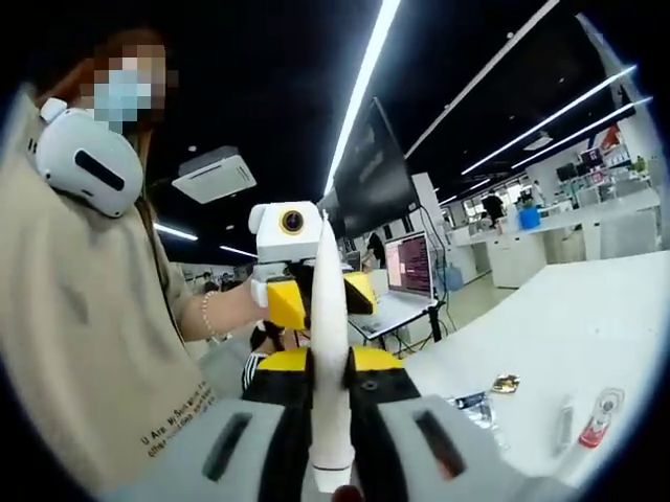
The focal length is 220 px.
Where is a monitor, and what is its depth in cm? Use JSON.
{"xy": [408, 256], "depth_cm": 77.5}
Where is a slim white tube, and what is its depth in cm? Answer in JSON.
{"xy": [329, 423], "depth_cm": 9.2}
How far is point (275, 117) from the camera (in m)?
2.07
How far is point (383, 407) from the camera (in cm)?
6.0
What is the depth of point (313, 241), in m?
0.23
